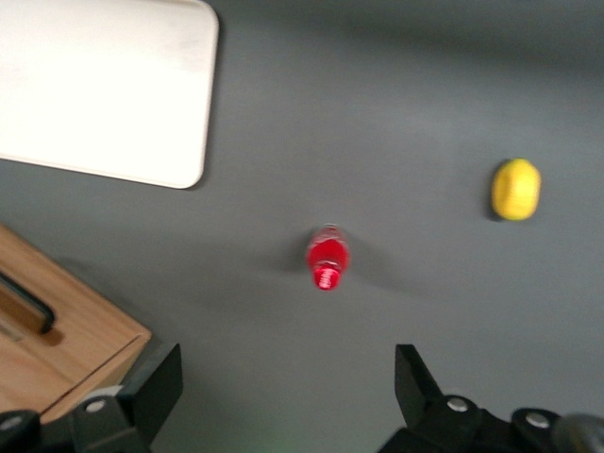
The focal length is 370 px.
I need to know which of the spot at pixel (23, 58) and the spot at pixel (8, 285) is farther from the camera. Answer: The spot at pixel (23, 58).
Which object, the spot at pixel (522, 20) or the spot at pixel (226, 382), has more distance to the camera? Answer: The spot at pixel (226, 382).
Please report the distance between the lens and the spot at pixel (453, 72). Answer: Roughly 20.1 inches.
